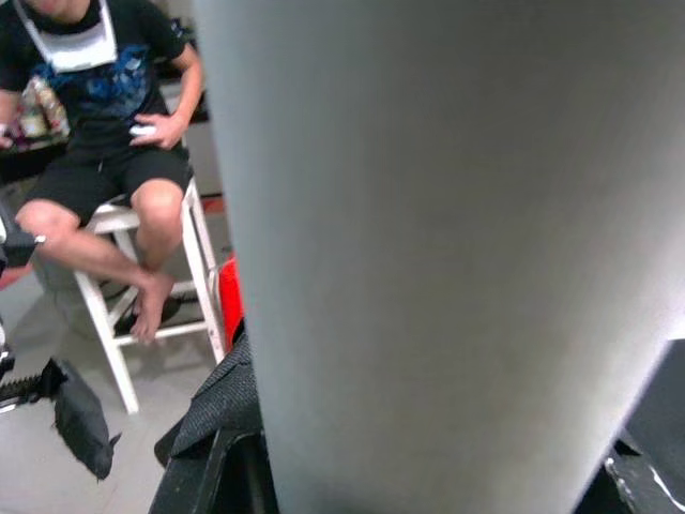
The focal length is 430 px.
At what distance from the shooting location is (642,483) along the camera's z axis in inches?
2.45

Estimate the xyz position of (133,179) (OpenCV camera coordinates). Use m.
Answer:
(-0.537, -0.192, 1.092)

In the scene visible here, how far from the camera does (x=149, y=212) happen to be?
1.039 meters

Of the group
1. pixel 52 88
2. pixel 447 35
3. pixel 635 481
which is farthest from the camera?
pixel 52 88

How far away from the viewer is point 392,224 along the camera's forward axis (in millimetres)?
46

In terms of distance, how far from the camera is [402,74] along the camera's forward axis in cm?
4.2

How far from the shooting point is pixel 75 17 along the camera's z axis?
3.295 feet

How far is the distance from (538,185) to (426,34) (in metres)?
0.018

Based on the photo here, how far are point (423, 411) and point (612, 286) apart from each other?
0.086ft

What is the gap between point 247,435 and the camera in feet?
0.220

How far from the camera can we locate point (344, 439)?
0.191 ft

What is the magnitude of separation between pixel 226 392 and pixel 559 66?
0.225 feet

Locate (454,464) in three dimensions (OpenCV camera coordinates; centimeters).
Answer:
(1.4, 2.7, 5.7)

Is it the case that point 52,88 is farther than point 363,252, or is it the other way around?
point 52,88

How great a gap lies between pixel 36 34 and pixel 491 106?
52.04 inches

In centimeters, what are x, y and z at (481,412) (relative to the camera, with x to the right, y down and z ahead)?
(1.7, 1.9, 5.4)

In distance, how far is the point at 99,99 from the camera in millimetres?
1093

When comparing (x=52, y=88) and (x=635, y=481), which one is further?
(x=52, y=88)

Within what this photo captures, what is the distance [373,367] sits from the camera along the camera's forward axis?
0.054 m

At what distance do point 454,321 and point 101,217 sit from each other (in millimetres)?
1210

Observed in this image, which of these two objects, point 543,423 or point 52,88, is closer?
point 543,423

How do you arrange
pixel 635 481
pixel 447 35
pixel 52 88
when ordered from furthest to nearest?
pixel 52 88 → pixel 635 481 → pixel 447 35

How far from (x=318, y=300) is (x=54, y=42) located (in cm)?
129.9
